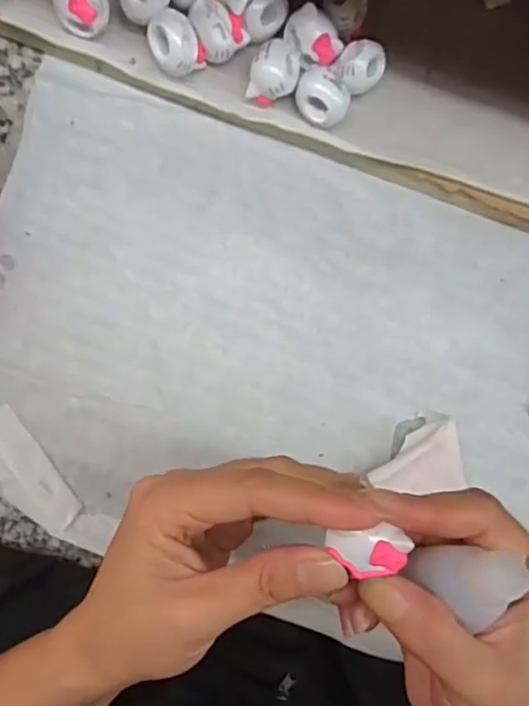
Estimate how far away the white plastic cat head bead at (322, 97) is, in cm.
28.9
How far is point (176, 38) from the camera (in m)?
0.27
